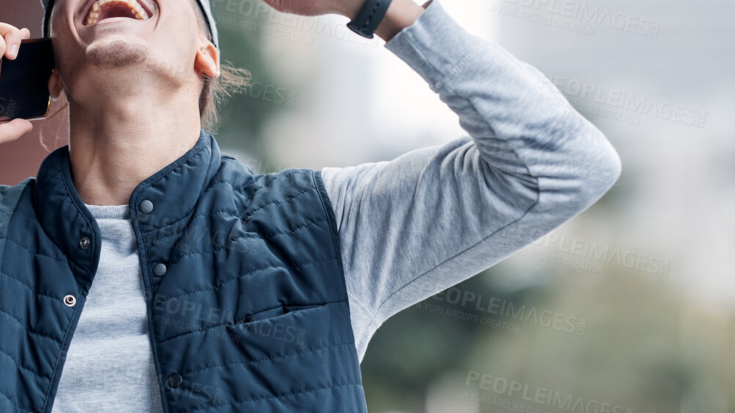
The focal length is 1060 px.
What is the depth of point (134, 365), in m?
1.025
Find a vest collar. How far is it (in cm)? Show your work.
Pixel: (153, 190)
Endpoints: (40, 221), (216, 173)
Size in pixels = sqrt((216 - 40)**2 + (221 - 173)**2) = 182 px
Physical size ~ 18.9 cm
Depth = focal length * physical size / size in pixels = 1060 * 18.9 / 182 = 110.1 cm
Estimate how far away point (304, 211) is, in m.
1.061
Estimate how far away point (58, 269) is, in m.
1.058
